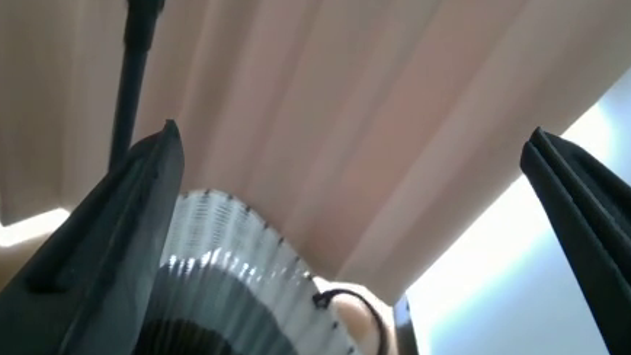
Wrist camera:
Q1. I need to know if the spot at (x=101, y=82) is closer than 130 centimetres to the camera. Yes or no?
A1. yes

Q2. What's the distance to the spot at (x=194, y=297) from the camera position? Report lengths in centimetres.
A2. about 79.2 centimetres

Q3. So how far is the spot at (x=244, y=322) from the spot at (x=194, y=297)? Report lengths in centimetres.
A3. about 9.5 centimetres

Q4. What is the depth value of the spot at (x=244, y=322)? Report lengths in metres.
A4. about 0.787 metres

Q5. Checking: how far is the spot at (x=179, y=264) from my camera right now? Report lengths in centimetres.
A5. about 74.7 centimetres

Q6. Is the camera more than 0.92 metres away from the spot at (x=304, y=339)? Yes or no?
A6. no

